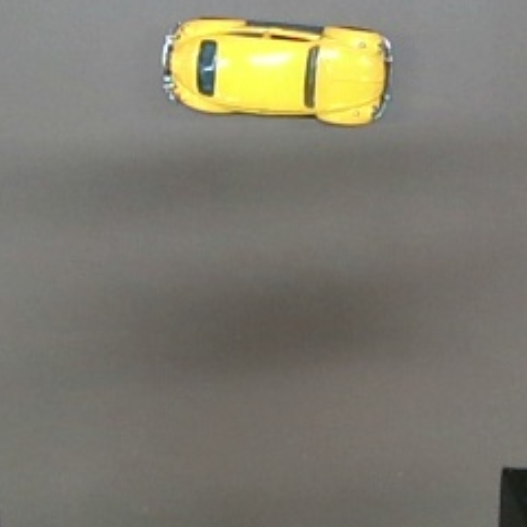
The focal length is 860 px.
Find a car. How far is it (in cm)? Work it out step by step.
Location: (278, 73)
Opposite edges: (161, 59), (389, 81)
Size in pixels = √((389 - 161)² + (81 - 59)²) = 229 px
Actual size ≈ 11.0 cm
Depth = focal length · actual size / size in pixels = 860 · 11.0 / 229 = 41.3 cm
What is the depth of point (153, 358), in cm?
45.6
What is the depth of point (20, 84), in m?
0.426
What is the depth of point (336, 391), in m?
0.462
